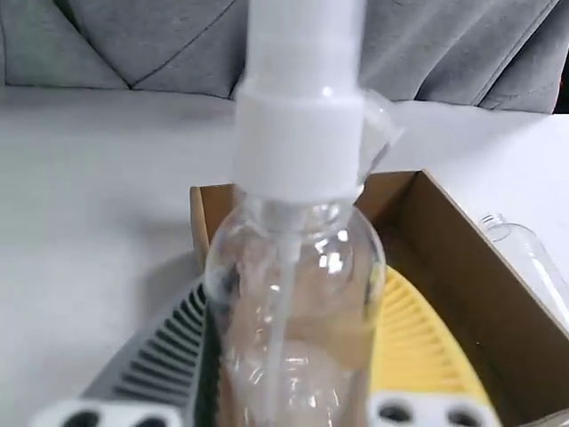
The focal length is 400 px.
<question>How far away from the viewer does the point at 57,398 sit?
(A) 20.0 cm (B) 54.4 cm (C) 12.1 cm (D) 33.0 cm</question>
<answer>(A) 20.0 cm</answer>
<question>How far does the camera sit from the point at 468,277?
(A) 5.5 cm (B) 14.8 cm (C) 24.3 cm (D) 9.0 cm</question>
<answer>(C) 24.3 cm</answer>
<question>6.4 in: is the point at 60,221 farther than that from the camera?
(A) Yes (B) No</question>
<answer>(A) Yes</answer>
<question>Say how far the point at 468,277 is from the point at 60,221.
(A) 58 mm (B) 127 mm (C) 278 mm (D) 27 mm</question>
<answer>(C) 278 mm</answer>
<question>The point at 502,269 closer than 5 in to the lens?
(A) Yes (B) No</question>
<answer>(B) No</answer>
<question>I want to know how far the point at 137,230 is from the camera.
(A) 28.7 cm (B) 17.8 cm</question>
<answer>(A) 28.7 cm</answer>
